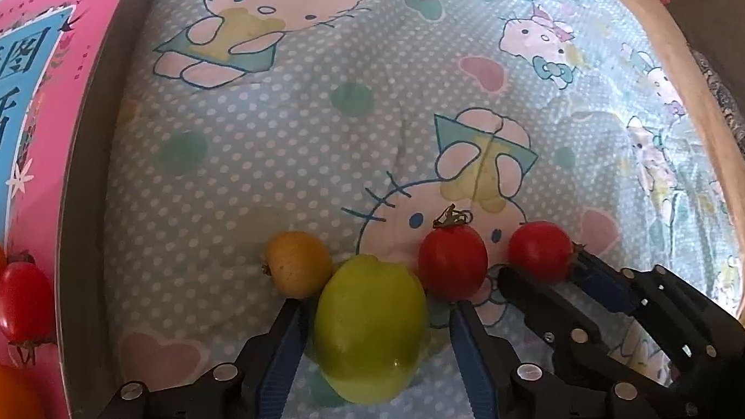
What's the actual width across the small yellow-orange fruit at pixel (298,265)?
Answer:
0.9in or so.
Give the 3D distance separating the large green fruit at pixel (371,327) and the dark-walled tray at pixel (96,175).
Answer:
About 4.6in.
